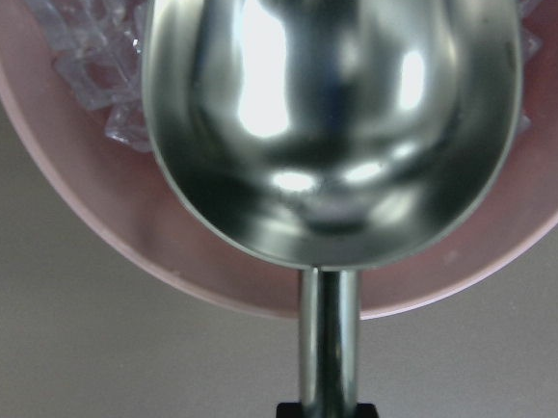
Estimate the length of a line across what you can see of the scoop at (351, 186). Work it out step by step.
True size ≈ 8.5 cm
Endpoints: (172, 186), (490, 186)
Apparent size = 490 - 172 = 318 px
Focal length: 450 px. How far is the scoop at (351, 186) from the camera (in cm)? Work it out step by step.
Distance from the camera = focal length * true size / apparent size = 450 * 8.5 / 318 = 12.0 cm
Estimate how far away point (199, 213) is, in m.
0.12
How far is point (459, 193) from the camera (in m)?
0.12
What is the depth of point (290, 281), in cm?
15.6
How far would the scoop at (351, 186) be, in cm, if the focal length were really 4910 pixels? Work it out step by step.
Distance from the camera = focal length * true size / apparent size = 4910 * 8.5 / 318 = 131.2 cm
